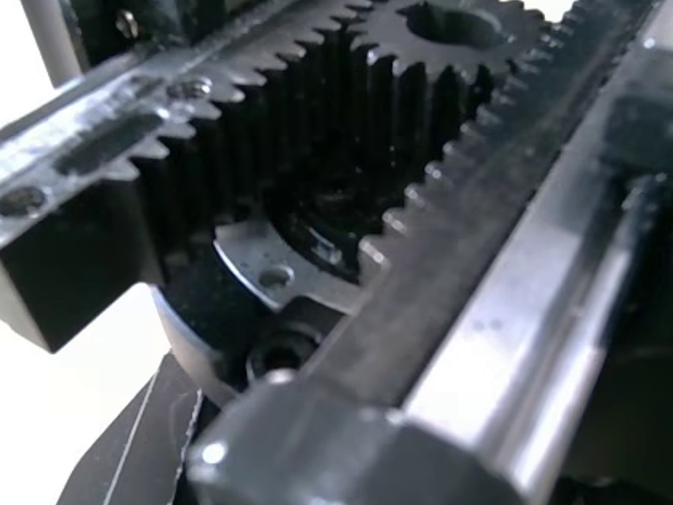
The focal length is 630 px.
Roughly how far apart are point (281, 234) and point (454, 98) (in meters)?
0.02

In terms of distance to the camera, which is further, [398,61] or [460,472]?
[398,61]

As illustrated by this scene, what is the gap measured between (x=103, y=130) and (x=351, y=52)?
0.02m

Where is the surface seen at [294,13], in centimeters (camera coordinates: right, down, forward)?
(-0.4, -2.3, 6.2)

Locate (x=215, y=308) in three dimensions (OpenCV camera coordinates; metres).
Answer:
(-0.011, 0.005, 0.059)

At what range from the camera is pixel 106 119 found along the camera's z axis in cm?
5.3

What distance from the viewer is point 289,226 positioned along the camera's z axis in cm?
6.3

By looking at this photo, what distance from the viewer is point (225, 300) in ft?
0.20

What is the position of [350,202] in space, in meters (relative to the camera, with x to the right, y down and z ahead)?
(0.001, -0.005, 0.064)

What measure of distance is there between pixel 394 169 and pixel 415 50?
0.038ft

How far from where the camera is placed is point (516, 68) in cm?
6.0

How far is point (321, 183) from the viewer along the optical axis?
0.07 m

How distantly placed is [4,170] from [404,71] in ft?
0.12

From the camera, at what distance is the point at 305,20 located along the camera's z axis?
0.06m

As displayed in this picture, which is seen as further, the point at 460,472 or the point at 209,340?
the point at 209,340

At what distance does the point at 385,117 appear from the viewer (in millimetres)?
63

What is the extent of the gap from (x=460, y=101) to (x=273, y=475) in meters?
0.04

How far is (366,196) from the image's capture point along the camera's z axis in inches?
2.53

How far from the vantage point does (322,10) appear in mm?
63

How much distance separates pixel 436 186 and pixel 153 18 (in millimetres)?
31
